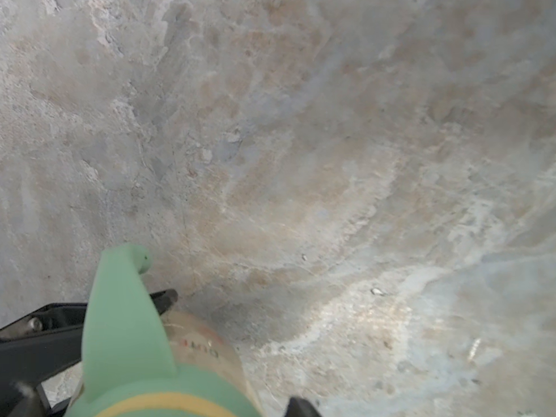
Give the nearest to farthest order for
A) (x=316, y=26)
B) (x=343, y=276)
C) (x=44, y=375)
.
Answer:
1. (x=44, y=375)
2. (x=316, y=26)
3. (x=343, y=276)

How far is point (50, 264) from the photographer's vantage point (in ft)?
0.749

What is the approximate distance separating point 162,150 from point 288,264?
8.5cm

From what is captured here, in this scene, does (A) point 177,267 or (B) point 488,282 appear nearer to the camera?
(B) point 488,282

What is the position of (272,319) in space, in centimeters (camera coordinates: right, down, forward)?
(-0.5, 5.5, 20.7)

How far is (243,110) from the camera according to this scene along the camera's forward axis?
18.3cm

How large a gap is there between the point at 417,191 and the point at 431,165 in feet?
0.036

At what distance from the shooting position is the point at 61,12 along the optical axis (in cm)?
18.6

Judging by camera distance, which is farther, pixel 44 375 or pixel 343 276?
pixel 343 276

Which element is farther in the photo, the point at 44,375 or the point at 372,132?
the point at 372,132

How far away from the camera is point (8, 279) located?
0.240 metres

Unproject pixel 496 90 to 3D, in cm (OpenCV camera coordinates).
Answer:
(7.6, -4.1, 16.7)

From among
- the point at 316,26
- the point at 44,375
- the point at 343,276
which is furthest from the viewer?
the point at 343,276

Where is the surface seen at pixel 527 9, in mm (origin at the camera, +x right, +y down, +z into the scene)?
(82, -65, 160)

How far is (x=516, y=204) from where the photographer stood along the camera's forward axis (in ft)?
0.577

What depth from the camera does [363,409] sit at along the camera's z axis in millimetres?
210

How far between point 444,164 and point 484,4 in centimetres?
5.4

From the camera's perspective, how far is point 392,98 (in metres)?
0.173

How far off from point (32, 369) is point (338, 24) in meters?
0.174

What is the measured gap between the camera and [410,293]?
0.191m

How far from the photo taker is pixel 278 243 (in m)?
0.196

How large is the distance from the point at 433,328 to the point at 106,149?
18.2 centimetres

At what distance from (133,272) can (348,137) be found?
120 mm
